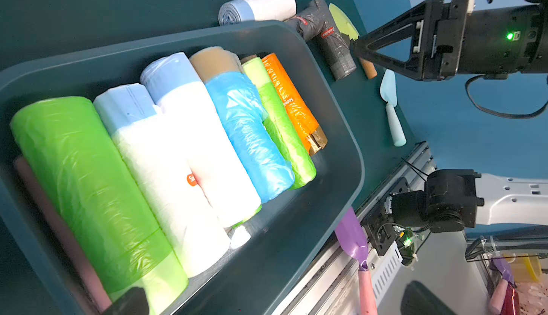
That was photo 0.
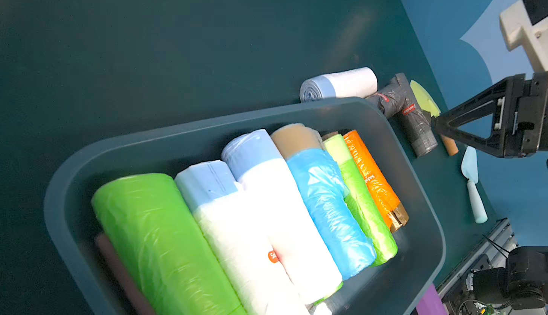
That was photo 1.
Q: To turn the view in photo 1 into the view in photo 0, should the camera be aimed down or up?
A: down
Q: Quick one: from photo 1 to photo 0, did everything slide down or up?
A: up
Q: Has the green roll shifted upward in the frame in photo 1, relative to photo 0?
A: no
